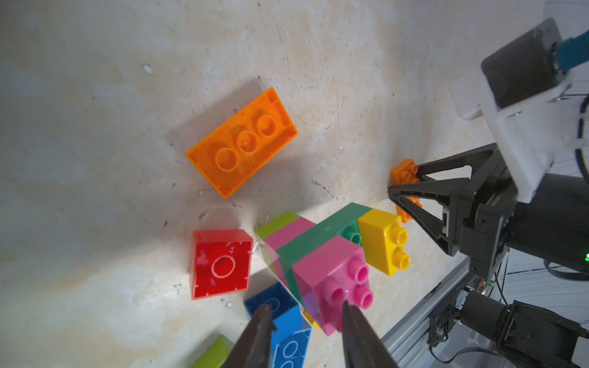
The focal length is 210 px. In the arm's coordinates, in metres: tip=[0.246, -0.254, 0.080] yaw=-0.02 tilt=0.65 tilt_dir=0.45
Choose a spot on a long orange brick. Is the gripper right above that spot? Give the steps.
Long orange brick: at (242, 143)
Going straight down, the gripper lands at: (250, 254)
Offset right in the image: about -0.004 m
Offset up in the image: about 0.073 m
Image right, in the arm's axes = (cos(yaw), sin(yaw)) = (cos(-0.02), sin(-0.02)) = (1.000, -0.020)
Image up, in the arm's axes = (-sin(yaw), cos(yaw)) = (0.020, 1.000)
Move = offset right * image right + offset up * image up = -0.004 * (1.000, -0.020) + 0.073 * (0.020, 1.000) = (-0.003, 0.073) m
Target = tip + move = (0.246, -0.254) + (-0.003, 0.073) = (0.243, -0.181) m
Length of the move = sqrt((-0.003)^2 + 0.073^2) = 0.073 m
Lined up (within 0.02 m)? 0.073 >= 0.02, so no
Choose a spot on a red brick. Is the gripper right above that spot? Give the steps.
Red brick: at (221, 264)
Going straight down, the gripper lands at: (250, 254)
Offset right in the image: about -0.023 m
Offset up in the image: about 0.009 m, ignoring height (the point only appears below the landing spot because of the viewpoint)
Image right, in the arm's axes = (cos(yaw), sin(yaw)) = (cos(-0.02), sin(-0.02)) = (1.000, -0.020)
Image up, in the arm's axes = (-sin(yaw), cos(yaw)) = (0.020, 1.000)
Move = offset right * image right + offset up * image up = -0.023 * (1.000, -0.020) + 0.009 * (0.020, 1.000) = (-0.023, 0.009) m
Target = tip + move = (0.246, -0.254) + (-0.023, 0.009) = (0.223, -0.245) m
Length of the move = sqrt((-0.023)^2 + 0.009^2) = 0.025 m
Lined up (within 0.02 m)? 0.025 >= 0.02, so no
